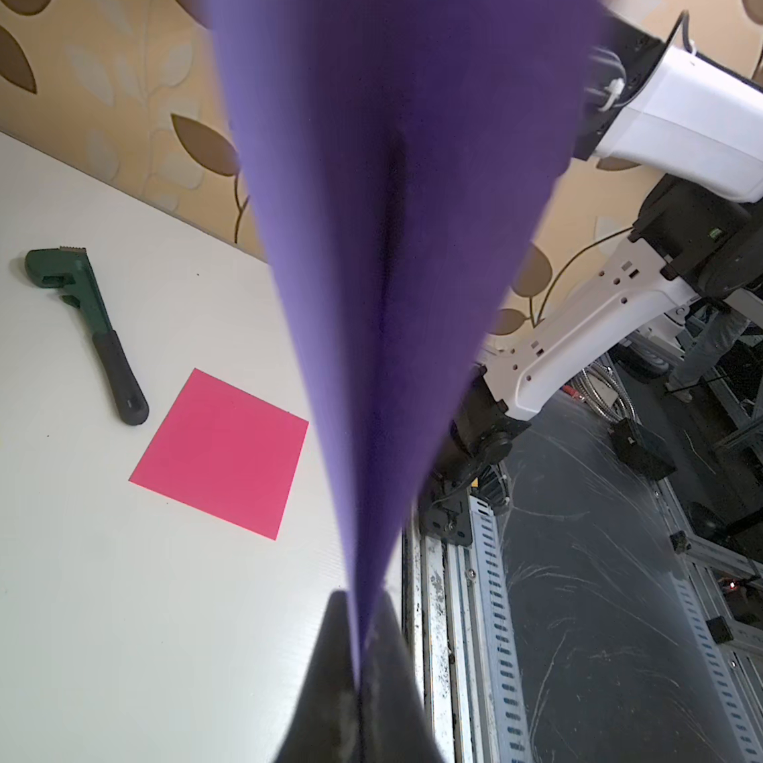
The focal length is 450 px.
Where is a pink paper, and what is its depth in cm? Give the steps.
Location: (221, 456)
Edge pixels: (162, 424), (292, 479)
Apparent size = sqrt((292 - 162)^2 + (479 - 424)^2) = 141 px
Real size ≈ 14.3 cm
Distance = focal length * real size / apparent size = 450 * 14.3 / 141 = 45.6 cm
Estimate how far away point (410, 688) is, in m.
0.068
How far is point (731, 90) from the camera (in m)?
0.274
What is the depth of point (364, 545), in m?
0.082
